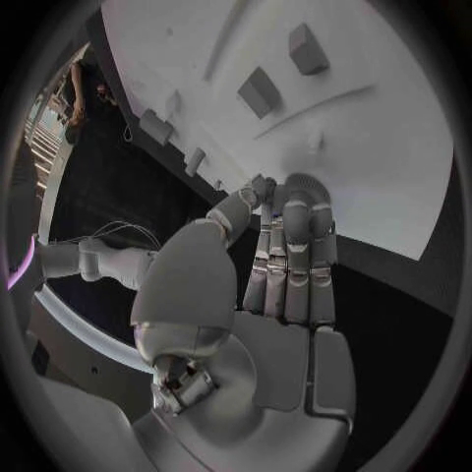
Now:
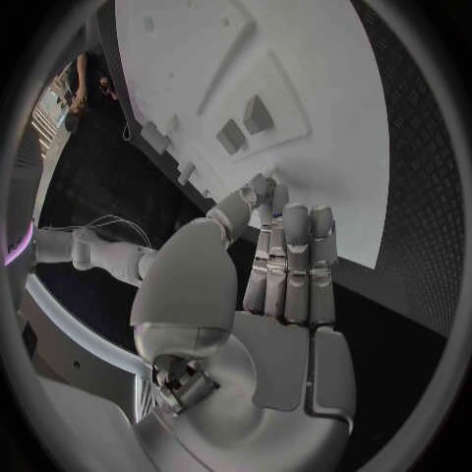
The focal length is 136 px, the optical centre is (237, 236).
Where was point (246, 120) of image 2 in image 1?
[294, 51]
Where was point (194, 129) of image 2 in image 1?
[201, 103]
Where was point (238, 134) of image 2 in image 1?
[271, 88]
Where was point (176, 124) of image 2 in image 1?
[178, 103]
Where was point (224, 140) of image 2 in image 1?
[252, 96]
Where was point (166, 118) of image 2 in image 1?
[166, 98]
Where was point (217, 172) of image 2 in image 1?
[232, 156]
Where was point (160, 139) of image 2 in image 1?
[161, 126]
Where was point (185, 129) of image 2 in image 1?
[189, 107]
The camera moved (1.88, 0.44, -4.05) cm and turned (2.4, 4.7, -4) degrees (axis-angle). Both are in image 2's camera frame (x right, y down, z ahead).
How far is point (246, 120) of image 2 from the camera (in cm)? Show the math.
Same point in image 1: (294, 51)
Lens distortion: too large to triangulate
Estimated depth ≈ 7.5 cm
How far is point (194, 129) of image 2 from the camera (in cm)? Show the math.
Same point in image 1: (201, 103)
Lens distortion: too large to triangulate
Estimated depth ≈ 16.2 cm
